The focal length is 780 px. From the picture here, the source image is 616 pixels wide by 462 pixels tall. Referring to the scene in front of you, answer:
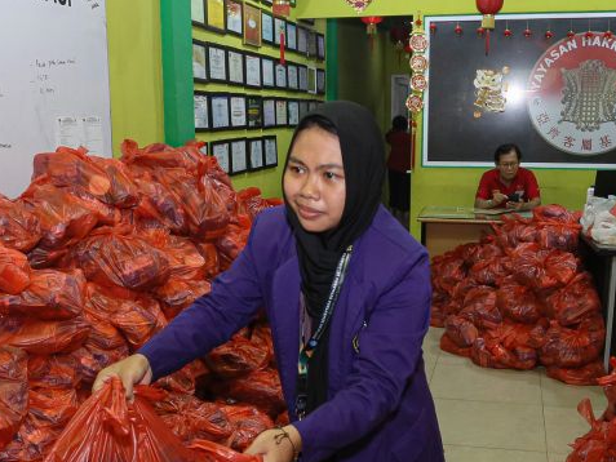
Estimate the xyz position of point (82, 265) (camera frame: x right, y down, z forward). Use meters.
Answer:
(-0.69, 0.11, 2.43)

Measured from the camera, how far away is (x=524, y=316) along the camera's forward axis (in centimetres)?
486

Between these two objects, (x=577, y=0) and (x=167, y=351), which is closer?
(x=167, y=351)

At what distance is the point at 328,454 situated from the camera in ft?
4.74

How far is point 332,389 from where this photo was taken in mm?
1631

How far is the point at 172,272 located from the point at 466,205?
209 inches

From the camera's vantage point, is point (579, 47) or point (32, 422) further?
point (579, 47)

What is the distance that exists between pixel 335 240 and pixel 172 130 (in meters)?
3.30

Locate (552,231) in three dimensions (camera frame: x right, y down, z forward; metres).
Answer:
(1.58, 0.01, 4.97)

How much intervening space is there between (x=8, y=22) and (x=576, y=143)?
17.8ft

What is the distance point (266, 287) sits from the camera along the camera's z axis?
178 centimetres

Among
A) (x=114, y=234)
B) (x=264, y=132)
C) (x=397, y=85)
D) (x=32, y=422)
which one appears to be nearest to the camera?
(x=32, y=422)

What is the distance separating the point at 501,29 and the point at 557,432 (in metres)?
4.51

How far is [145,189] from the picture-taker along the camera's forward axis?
9.56 feet

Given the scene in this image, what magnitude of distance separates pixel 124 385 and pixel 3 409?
557 mm

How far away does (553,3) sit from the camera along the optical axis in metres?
7.07

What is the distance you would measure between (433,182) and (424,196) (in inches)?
6.4

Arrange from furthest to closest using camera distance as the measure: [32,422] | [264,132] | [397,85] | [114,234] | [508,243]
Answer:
[397,85] → [264,132] → [508,243] → [114,234] → [32,422]

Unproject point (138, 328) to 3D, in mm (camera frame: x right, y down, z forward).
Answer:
(-492, 292, 2291)

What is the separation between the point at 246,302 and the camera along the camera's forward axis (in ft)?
5.88

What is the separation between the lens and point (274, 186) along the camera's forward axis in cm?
699

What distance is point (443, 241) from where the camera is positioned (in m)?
6.25

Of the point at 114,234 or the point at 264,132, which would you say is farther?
the point at 264,132
